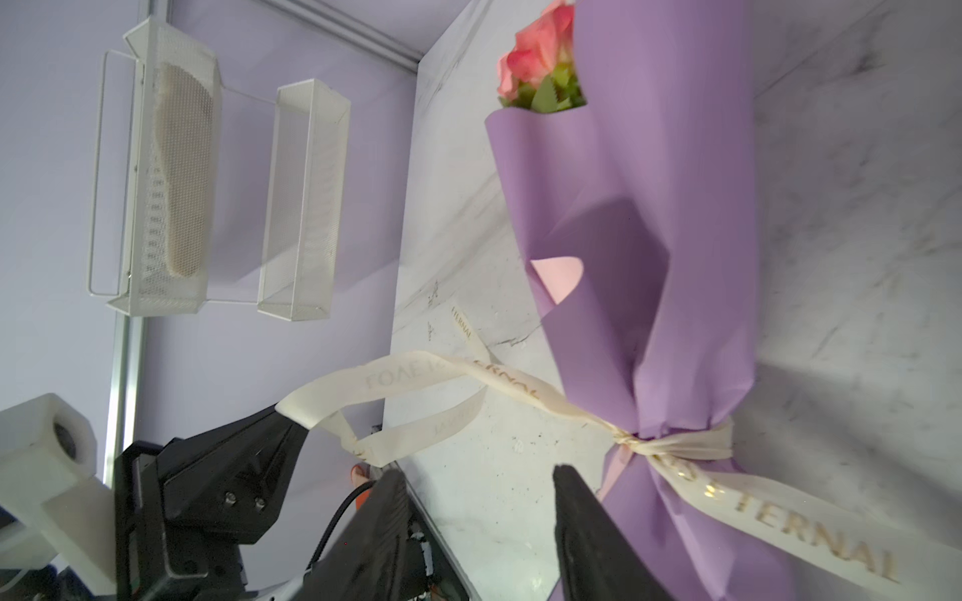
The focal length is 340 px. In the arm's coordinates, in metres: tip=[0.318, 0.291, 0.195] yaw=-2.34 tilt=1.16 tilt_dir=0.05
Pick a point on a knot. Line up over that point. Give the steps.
Knot: pixel (627, 440)
Where the gripper would land: (701, 435)
Error right in the picture ≈ -0.026 m
Error up in the picture ≈ -0.005 m
Picture right, in the arm's axes = (cos(yaw), sin(yaw)) = (cos(-2.34), sin(-2.34)) = (-0.696, -0.718)
Picture up, in the arm's axes = (-sin(yaw), cos(yaw)) = (0.718, -0.696)
Move = error right · picture right + error up · picture up = -0.026 · (-0.696, -0.718) + (-0.005) · (0.718, -0.696) = (0.015, 0.022) m
Target = tip + move = (0.318, 0.291) + (0.015, 0.022) = (0.333, 0.313) m
Length of the move = √(0.015² + 0.022²) = 0.027 m
Lined up already (within 0.02 m)? 0.027 ≥ 0.02, so no
